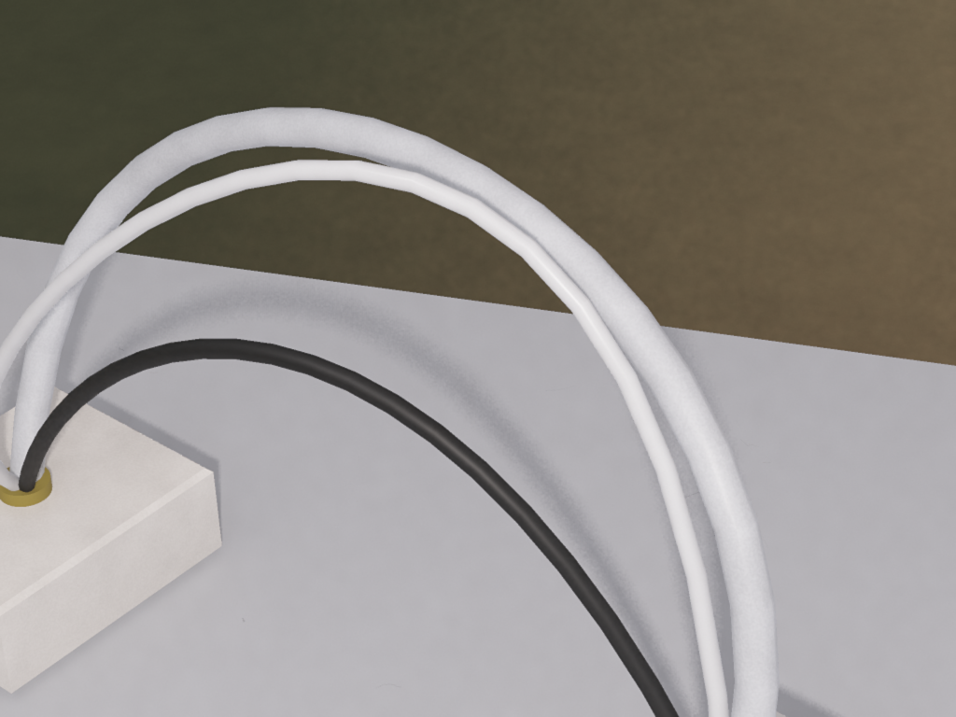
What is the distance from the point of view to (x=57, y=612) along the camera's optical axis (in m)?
0.909

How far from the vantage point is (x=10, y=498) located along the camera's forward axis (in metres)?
0.930

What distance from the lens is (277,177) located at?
2.416 ft

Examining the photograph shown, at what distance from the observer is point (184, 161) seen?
862 mm

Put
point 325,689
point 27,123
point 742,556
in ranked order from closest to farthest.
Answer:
point 742,556 → point 325,689 → point 27,123

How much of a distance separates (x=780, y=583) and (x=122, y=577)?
0.231 meters

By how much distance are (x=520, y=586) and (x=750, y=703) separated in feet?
0.758

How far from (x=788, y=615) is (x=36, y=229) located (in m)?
1.827

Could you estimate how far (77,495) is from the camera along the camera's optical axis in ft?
3.071

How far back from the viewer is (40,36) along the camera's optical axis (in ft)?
9.801

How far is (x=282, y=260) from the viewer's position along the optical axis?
8.510ft

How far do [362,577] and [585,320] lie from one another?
0.888ft

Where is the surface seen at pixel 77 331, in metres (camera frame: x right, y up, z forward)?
(-0.163, 0.011, 1.086)

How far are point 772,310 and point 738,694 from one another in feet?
5.866

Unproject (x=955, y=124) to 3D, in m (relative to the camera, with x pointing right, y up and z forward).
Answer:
(0.493, 0.242, 2.759)

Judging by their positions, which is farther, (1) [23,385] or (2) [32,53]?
(2) [32,53]

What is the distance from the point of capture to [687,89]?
111.77 inches

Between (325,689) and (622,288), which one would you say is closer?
(622,288)

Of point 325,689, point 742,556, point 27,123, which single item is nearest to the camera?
point 742,556

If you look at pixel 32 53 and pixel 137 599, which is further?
pixel 32 53

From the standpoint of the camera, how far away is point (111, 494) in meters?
0.936

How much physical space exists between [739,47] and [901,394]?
75.43 inches

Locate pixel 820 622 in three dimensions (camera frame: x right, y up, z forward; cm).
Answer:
(11.8, -9.1, 92.4)
